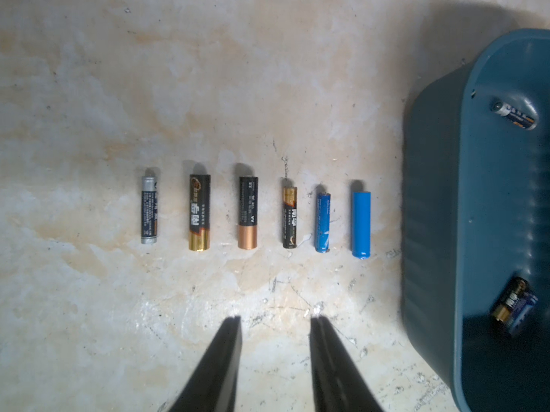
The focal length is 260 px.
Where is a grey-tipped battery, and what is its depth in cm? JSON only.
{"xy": [147, 180], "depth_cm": 16.9}
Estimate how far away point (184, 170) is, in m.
0.18
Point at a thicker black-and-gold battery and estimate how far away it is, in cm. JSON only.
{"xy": [198, 179], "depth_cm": 17.0}
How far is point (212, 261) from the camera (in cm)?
18.7
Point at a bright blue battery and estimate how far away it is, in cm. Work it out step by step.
Pixel: (323, 198)
Edges: (322, 252), (323, 193)
Apparent size = √((323 - 322)² + (252 - 193)²) = 59 px
Real size ≈ 4.2 cm
Distance = focal length × real size / apparent size = 260 × 4.2 / 59 = 18.5 cm
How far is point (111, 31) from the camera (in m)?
0.17
